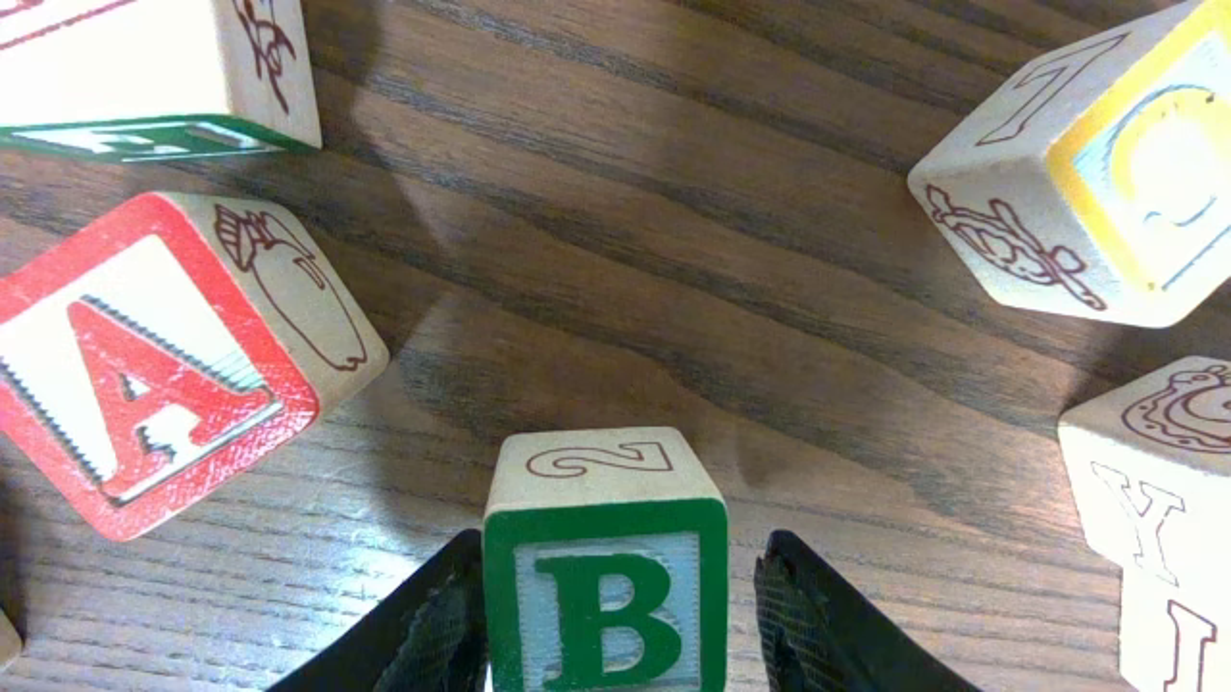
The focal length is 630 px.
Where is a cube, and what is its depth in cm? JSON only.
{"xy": [145, 375], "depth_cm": 6.6}
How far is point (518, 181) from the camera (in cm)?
9.6
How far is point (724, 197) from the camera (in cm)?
10.0
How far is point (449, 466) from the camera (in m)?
0.103
